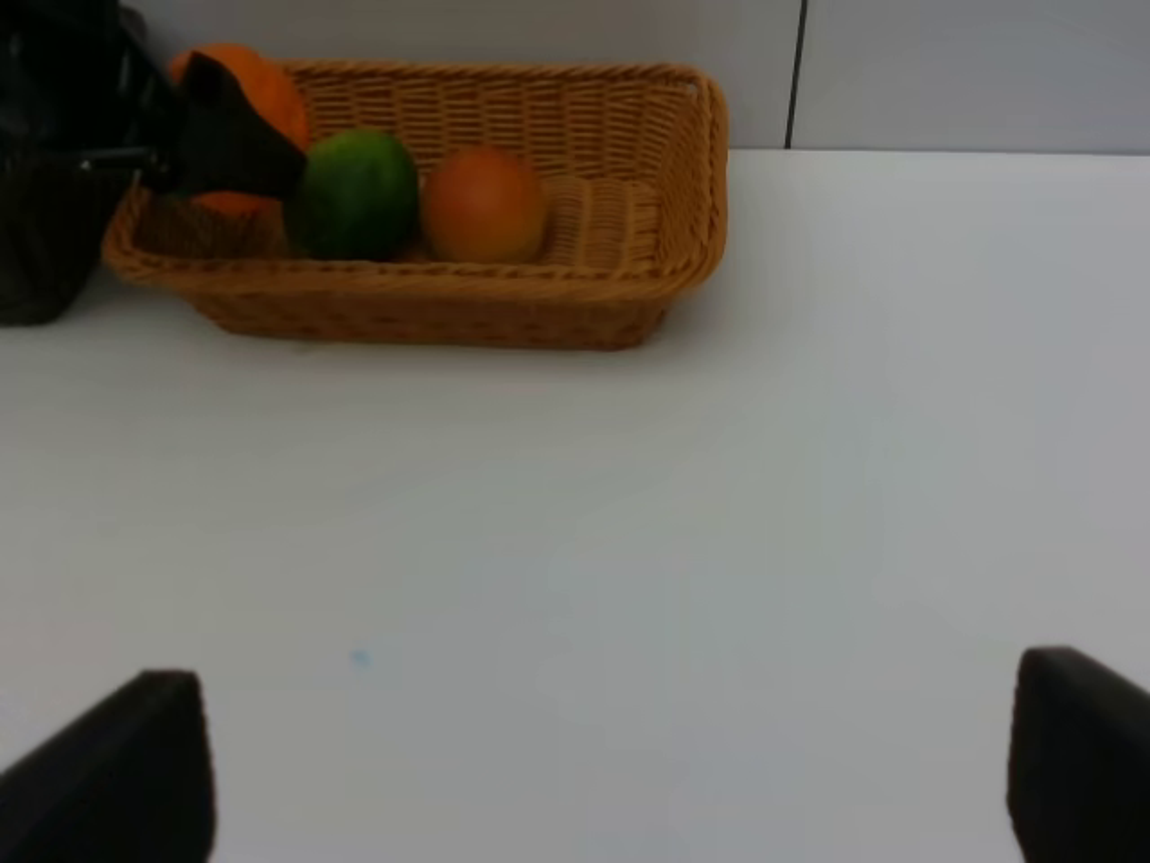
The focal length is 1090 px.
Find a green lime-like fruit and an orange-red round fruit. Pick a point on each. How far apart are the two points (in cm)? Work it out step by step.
Green lime-like fruit: pixel (356, 191), depth ≈ 55.1 cm
Orange-red round fruit: pixel (482, 202), depth ≈ 55.1 cm
Difference in the image plane ≈ 6.3 cm
Depth difference = 55.1 − 55.1 = 0.0 cm
Distance = √(difference in the image plane² + depth difference²) = √(6.3² + 0.0²) = 6.3 cm
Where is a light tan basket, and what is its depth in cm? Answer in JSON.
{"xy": [451, 315], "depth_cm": 52.2}
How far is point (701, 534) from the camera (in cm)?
47.1
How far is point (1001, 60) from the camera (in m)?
0.60
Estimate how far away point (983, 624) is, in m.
0.44
